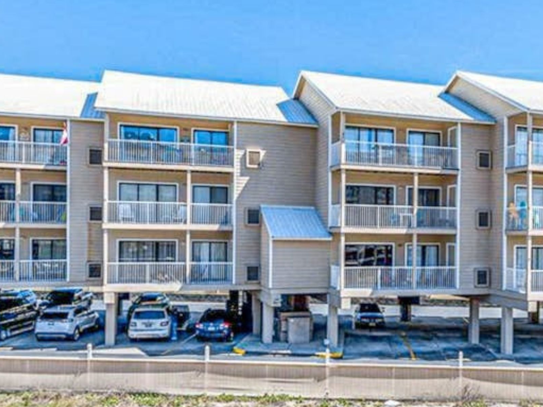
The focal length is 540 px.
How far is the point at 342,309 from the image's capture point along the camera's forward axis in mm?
21727

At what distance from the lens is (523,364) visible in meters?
19.0

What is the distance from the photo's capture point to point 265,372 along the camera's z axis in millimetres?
15460

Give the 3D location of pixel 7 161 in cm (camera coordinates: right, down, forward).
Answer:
(-1051, -168, 2422)

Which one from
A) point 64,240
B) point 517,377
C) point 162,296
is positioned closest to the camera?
point 517,377

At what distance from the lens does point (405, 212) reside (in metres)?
21.4

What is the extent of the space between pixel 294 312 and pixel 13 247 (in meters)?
12.4

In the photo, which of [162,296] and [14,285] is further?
[162,296]

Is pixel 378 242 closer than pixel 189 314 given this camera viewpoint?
Yes

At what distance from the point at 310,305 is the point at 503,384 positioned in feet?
66.3

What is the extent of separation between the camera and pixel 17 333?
25340 millimetres

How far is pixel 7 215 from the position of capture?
79.8ft

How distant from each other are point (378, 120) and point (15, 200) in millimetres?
15435

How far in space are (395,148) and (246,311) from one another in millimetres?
11028

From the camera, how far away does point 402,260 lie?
74.0ft

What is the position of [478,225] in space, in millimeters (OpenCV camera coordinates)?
(8627, 916, 21418)

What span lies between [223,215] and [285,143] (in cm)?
416

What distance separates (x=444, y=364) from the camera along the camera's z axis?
15729 millimetres

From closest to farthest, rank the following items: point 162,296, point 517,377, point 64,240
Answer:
point 517,377
point 64,240
point 162,296

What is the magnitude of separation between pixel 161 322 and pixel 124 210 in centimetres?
489

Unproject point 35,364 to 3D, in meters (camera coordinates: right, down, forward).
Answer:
(-6.50, 4.56, 16.40)

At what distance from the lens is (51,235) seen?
25.0 m

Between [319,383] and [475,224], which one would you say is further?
[475,224]
